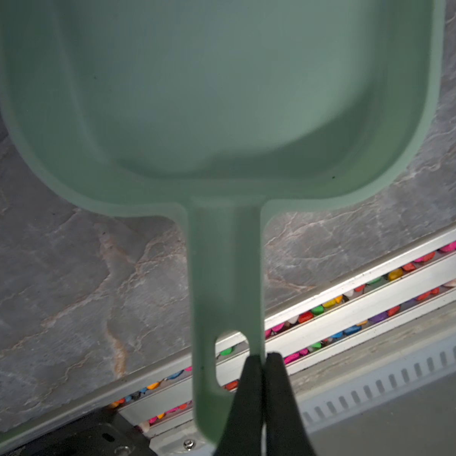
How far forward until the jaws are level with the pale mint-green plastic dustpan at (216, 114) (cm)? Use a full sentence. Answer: In the pointing direction, the distance still to close between the jaws and the pale mint-green plastic dustpan at (216, 114) is 6.0 cm.
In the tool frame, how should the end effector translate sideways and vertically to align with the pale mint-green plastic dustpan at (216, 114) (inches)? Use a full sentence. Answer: To center the pale mint-green plastic dustpan at (216, 114) on the tool axis, the gripper moves 0.6 in to the left and 3.0 in up.
